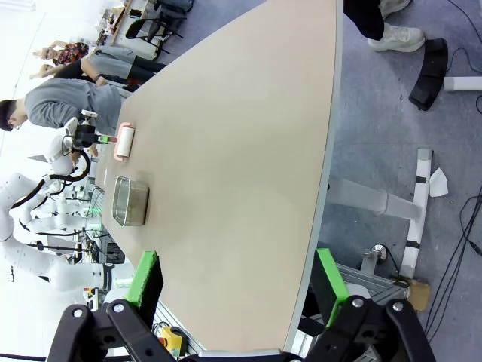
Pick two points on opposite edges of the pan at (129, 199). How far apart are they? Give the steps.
Actual size ≈ 11.7 cm
Opposite edges: (127, 226), (133, 180)
Apparent size = √((133 - 127)² + (226 - 180)²) = 46 px
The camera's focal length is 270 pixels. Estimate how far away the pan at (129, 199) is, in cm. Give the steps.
Depth = focal length · actual size / apparent size = 270 · 11.7 / 46 = 68.7 cm
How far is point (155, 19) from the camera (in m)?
3.145
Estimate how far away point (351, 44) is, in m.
1.246
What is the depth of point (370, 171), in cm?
110.4
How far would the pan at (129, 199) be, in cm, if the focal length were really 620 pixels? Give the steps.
Depth = focal length · actual size / apparent size = 620 · 11.7 / 46 = 157.7 cm
